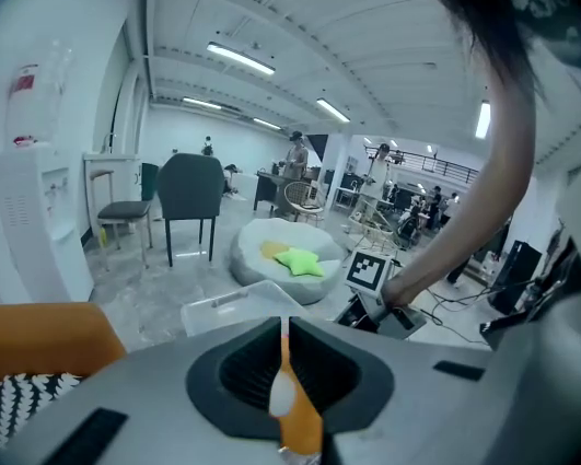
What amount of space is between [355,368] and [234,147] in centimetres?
550.8

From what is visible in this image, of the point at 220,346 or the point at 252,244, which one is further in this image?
the point at 252,244

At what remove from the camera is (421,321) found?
194 mm

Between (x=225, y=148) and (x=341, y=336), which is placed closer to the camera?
(x=341, y=336)

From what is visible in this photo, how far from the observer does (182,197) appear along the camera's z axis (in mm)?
862

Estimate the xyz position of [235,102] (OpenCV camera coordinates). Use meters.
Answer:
(-1.518, -3.739, 3.830)

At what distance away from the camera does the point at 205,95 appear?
3327 mm

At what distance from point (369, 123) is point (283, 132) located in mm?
2698

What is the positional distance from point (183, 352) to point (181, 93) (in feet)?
18.559

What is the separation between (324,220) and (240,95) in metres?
4.068

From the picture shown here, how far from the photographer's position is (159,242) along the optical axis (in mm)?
1279

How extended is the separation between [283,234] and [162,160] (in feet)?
15.695

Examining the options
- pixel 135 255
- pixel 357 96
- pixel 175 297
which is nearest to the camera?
pixel 175 297

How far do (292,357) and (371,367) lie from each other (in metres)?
0.063

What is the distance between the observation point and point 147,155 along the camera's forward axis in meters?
3.517

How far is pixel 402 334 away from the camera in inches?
7.94

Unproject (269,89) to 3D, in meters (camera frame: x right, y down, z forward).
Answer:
(-0.437, -3.296, 3.051)

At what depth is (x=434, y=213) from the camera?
380.0 centimetres

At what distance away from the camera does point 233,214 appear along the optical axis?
2517 mm

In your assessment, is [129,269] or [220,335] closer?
[220,335]

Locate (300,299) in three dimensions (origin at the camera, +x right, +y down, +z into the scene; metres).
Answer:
(0.069, 0.449, 1.058)

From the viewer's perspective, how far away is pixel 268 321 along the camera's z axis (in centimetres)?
9.4

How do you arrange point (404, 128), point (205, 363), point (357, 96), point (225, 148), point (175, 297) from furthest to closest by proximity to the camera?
point (225, 148), point (404, 128), point (357, 96), point (175, 297), point (205, 363)
